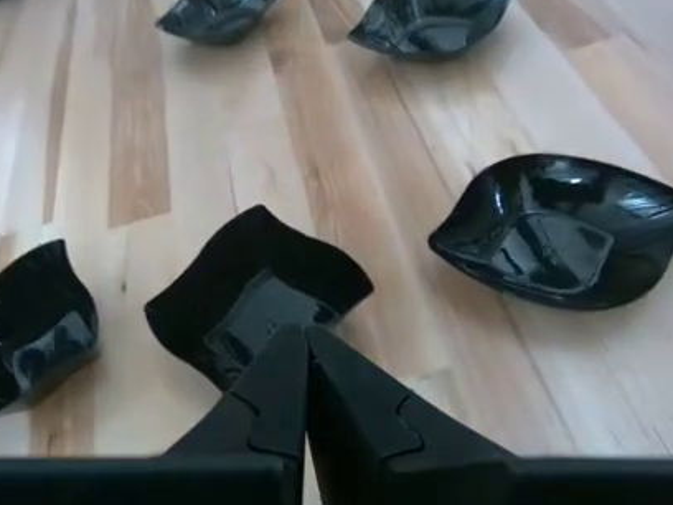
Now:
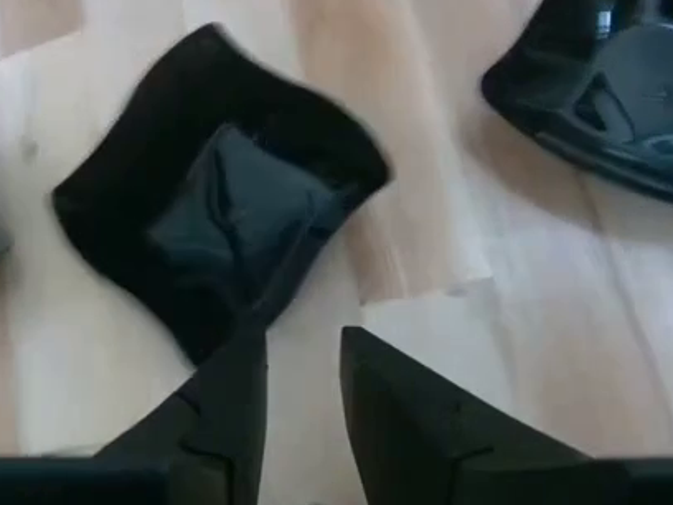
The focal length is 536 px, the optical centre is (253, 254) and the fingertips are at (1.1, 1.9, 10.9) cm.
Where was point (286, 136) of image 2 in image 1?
[305, 273]
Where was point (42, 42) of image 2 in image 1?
[137, 220]
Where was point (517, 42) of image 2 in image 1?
[448, 217]
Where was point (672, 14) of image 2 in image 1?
[540, 204]
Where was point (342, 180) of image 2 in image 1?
[342, 300]
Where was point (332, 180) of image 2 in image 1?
[336, 300]
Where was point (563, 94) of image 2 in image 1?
[484, 250]
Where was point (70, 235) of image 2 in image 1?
[153, 333]
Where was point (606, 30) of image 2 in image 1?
[501, 213]
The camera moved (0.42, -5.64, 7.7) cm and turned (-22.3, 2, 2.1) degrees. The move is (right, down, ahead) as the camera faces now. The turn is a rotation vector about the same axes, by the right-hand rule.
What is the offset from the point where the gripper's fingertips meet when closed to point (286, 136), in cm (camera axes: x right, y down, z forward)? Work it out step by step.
Same point in image 1: (305, 273)
Lens distortion: small
Without the rotation = (305, 273) rotated by (22.3, -2, -2.1) degrees = (285, 55)
Disparity in y = 55 − 136 = -81 px
Pixels from centre = 55 − 254 = -199 px
Depth = (focal length × move down − pixels from centre × move ahead) ÷ disparity = (536 × (-5.64) − (-199) × 7.7) ÷ (-81) = (-3023.04 − (-1532.3)) ÷ (-81) = -1490.74 ÷ (-81) = 18.4 cm
Right of the camera = (x − centre x) × depth ÷ focal length = (286 − 253) × 18.4 ÷ 536 = 1.1 cm
Down from the camera = (y − centre y) × depth ÷ focal length = (136 − 254) × 18.4 ÷ 536 = -4.1 cm
Offset = (right, down, depth) − fingertips = (1.1, -4.1, 18.4) − (1.1, 1.9, 10.9) = (0.0, -6.0, 7.5) cm
Would the fingertips close on that exact spot? no
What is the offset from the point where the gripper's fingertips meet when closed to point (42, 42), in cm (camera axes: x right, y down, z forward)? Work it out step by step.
Same point in image 1: (137, 220)
Lens distortion: small
Without the rotation = (137, 220) rotated by (22.3, -2, -2.1) degrees = (98, -2)
Disparity in x = 98 − 42 = 56 px
Pixels from centre = 98 − 253 = -155 px
Depth = (focal length × move right − pixels from centre × move ahead) ÷ disparity = (536 × 0.42 − (-155) × 7.7) ÷ 56 = (225.12 − (-1193.5)) ÷ 56 = 1418.62 ÷ 56 = 25.3 cm
Right of the camera ≈ -10.1 cm
Down from the camera ≈ -10.2 cm
Offset = (right, down, depth) − fingertips = (-10.1, -10.2, 25.3) − (1.1, 1.9, 10.9) = (-11.2, -12.1, 14.4) cm
Would the fingertips close on that exact spot? no
